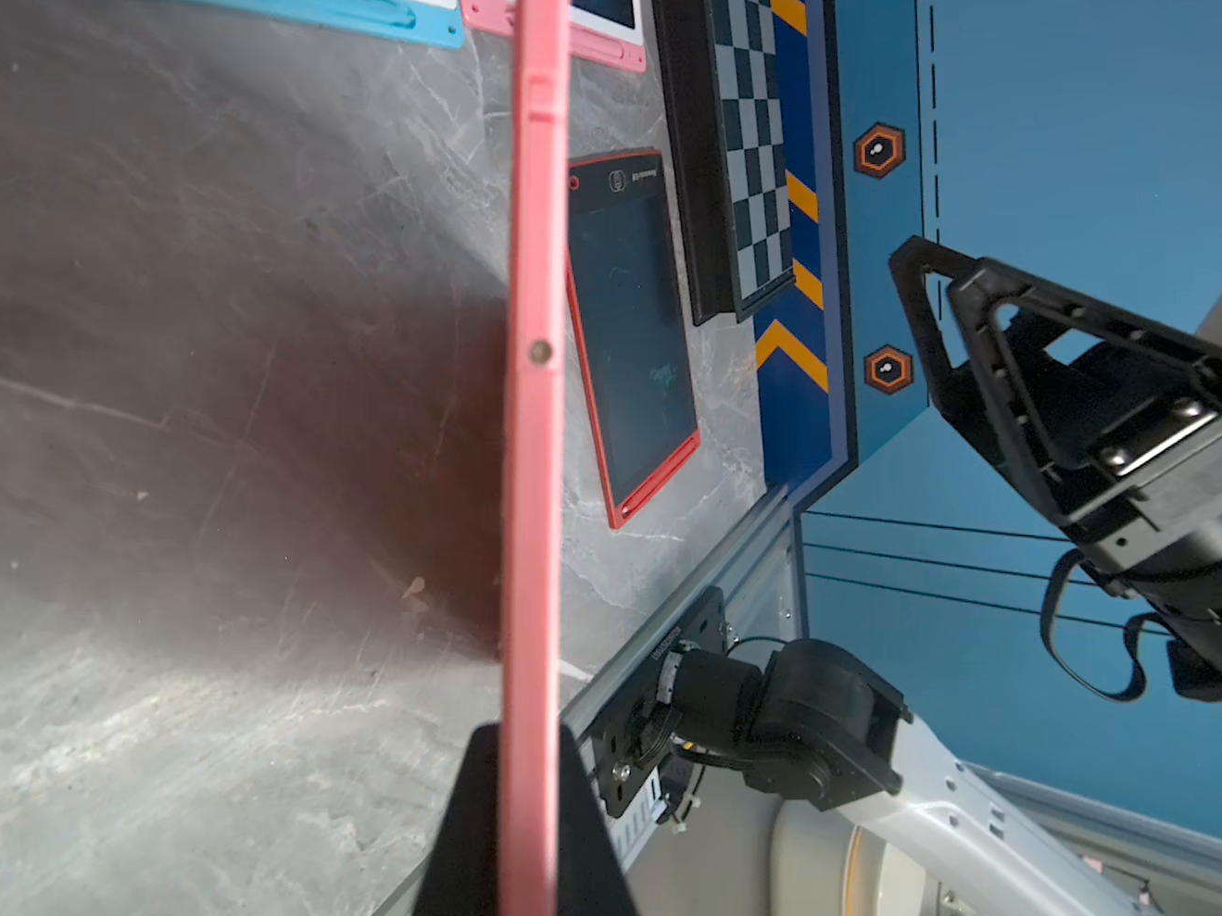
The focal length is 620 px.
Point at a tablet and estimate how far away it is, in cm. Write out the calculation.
Position in the image: (627, 316)
Edges: (605, 156), (652, 498)
Size in the image = sqrt((652 - 605)^2 + (498 - 156)^2) = 345 px
True size: about 22.6 cm
Distance from the camera = focal length * true size / size in the image = 620 * 22.6 / 345 = 40.6 cm
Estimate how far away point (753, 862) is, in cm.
64.5
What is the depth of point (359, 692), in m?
0.27
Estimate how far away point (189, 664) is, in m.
0.21
